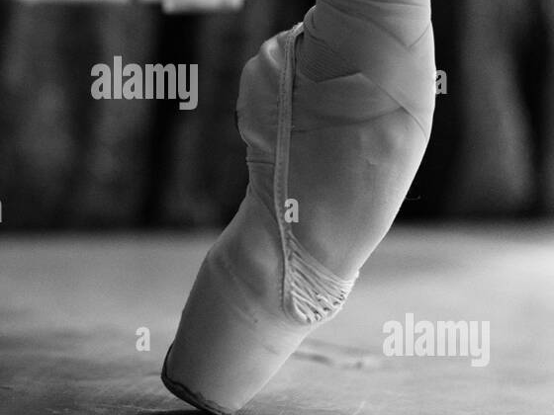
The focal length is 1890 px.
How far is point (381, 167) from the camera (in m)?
1.024
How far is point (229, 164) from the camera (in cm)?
194.8
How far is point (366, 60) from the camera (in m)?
1.026
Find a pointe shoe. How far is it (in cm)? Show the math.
Location: (267, 248)
Endpoints: (213, 414), (302, 29)
Span in pixels = √((302 - 213)² + (414 - 29)²) = 395 px
Physical span ≈ 21.9 cm
Depth = focal length × physical span / span in pixels = 1890 × 21.9 / 395 = 104.8 cm
